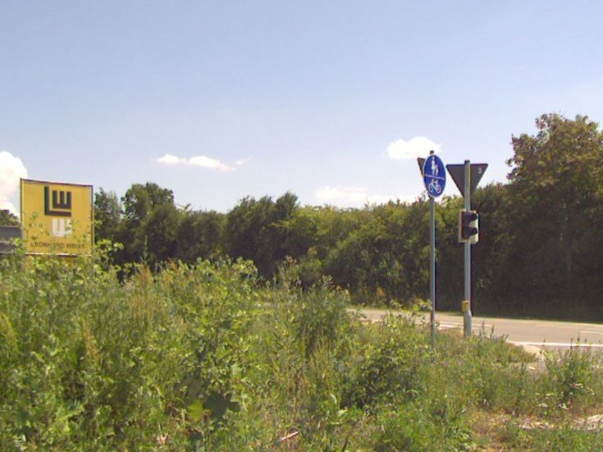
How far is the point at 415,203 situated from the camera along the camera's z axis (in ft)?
176

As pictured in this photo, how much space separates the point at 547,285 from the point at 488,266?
415 centimetres

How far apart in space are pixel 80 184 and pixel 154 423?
8.31 m

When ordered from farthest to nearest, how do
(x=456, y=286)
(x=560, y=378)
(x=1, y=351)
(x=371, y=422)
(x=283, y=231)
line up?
1. (x=283, y=231)
2. (x=456, y=286)
3. (x=560, y=378)
4. (x=371, y=422)
5. (x=1, y=351)

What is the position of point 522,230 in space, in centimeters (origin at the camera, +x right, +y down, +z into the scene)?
(1122, 28, 4193)

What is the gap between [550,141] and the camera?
141ft

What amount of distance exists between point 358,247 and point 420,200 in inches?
203

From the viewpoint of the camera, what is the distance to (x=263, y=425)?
760 centimetres

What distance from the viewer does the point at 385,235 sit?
53.8 metres

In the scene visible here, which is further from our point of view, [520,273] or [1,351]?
[520,273]

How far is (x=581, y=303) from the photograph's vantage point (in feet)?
140

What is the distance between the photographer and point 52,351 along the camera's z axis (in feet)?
18.0

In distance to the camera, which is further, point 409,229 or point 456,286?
point 409,229

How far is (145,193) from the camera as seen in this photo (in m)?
78.8

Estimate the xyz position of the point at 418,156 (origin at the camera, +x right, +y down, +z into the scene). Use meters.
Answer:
(1.62, -0.91, 11.43)

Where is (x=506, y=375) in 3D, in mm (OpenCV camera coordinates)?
(2531, 1779, 10025)

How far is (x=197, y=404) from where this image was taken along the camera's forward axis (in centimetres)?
628

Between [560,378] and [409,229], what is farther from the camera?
[409,229]

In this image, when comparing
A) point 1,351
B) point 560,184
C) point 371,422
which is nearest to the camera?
point 1,351

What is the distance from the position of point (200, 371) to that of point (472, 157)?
10.3 meters

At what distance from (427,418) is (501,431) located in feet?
6.50

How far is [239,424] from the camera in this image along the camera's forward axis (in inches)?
285

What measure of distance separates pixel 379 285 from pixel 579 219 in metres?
13.8
